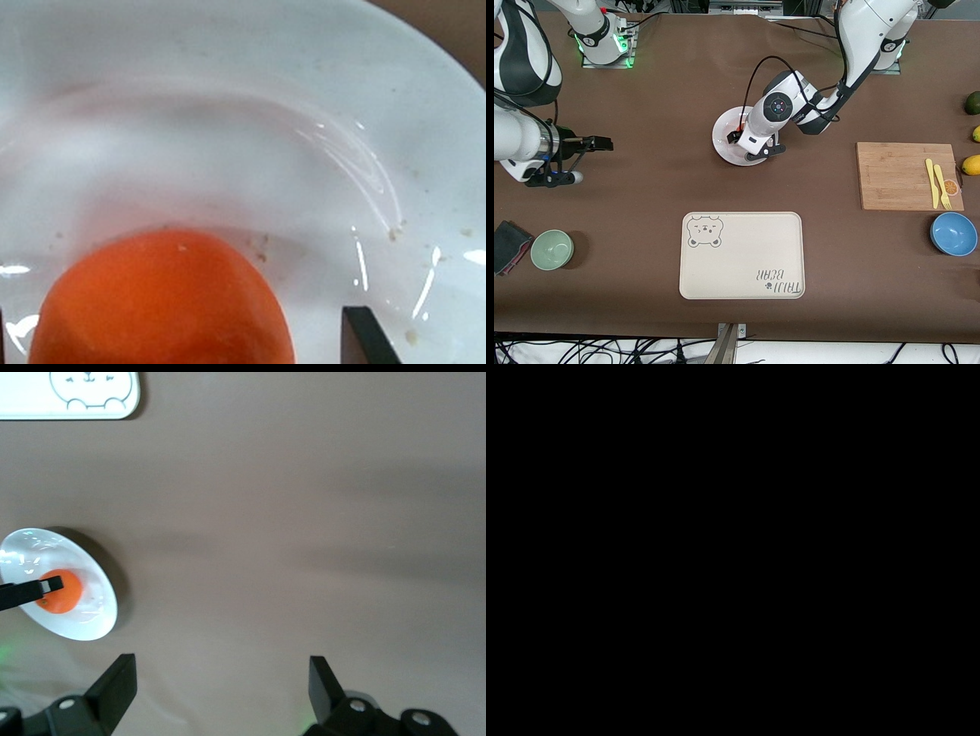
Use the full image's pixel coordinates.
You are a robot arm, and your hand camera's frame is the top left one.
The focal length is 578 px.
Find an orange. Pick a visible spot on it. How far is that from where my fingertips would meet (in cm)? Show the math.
Where the fingertips would meet: pixel (173, 318), depth: about 16.4 cm
Orange: pixel (162, 340), depth: about 13.7 cm
Ahead = object depth - fingertip depth = 13.7 - 16.4 = -2.7 cm
Right of the fingertips: about -0.1 cm
Down from the fingertips: about -0.5 cm
Total distance = sqrt(ahead^2 + right^2 + down^2) = sqrt((-2.7)^2 + (-0.1)^2 + (-0.5)^2) = 2.7 cm
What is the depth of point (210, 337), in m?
0.139
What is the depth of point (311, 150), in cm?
17.4
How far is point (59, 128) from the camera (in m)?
0.160
